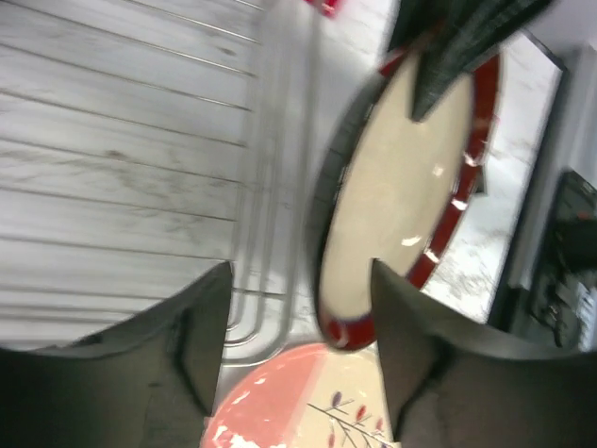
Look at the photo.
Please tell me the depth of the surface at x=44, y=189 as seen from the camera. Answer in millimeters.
254 millimeters
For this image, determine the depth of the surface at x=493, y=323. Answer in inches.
16 inches
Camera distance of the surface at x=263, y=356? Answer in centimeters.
30 centimeters
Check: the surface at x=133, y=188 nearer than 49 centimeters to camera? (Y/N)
Y
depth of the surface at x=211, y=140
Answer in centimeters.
30 centimeters
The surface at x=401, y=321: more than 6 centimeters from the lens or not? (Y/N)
Y
